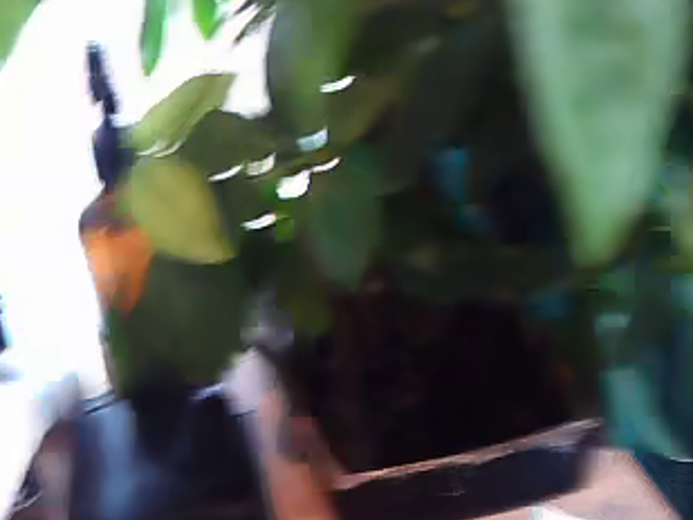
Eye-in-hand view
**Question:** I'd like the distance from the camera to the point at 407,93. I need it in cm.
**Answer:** Depth: 34.6 cm.

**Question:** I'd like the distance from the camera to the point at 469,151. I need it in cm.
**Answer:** Depth: 36.9 cm.

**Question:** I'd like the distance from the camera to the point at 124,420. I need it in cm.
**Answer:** Depth: 49.6 cm.

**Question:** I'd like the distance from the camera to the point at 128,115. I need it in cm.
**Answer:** Depth: 48.4 cm.

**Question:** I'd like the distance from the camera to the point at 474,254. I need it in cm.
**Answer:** Depth: 42.2 cm.

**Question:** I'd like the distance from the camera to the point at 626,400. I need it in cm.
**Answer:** Depth: 48.8 cm.

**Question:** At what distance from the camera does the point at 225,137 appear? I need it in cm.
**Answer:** About 36.8 cm from the camera.

